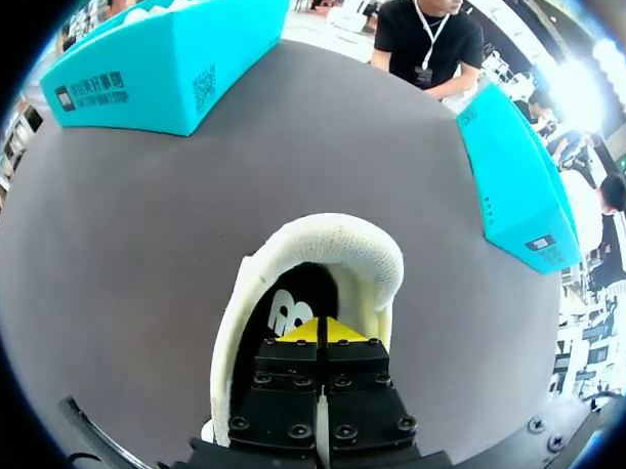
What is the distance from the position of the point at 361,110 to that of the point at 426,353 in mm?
315

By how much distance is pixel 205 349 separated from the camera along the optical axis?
0.441ft

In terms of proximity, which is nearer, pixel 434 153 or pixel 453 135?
pixel 434 153

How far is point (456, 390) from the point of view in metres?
0.168

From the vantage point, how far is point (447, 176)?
26.7 cm

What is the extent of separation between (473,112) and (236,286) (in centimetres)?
49.9

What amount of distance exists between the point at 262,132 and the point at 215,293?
0.165 m

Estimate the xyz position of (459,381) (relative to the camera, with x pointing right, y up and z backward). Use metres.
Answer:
(0.178, -0.181, -0.172)

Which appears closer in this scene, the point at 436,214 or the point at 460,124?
the point at 436,214

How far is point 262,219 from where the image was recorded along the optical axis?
17.9 centimetres

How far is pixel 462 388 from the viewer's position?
170mm

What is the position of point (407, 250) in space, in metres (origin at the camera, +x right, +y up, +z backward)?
(0.096, -0.016, -0.206)

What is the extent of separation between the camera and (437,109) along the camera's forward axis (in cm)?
34.3

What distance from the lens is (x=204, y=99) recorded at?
0.175m

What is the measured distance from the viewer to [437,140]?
293 millimetres

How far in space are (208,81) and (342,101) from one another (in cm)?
18.0

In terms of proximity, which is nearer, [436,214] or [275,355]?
[275,355]
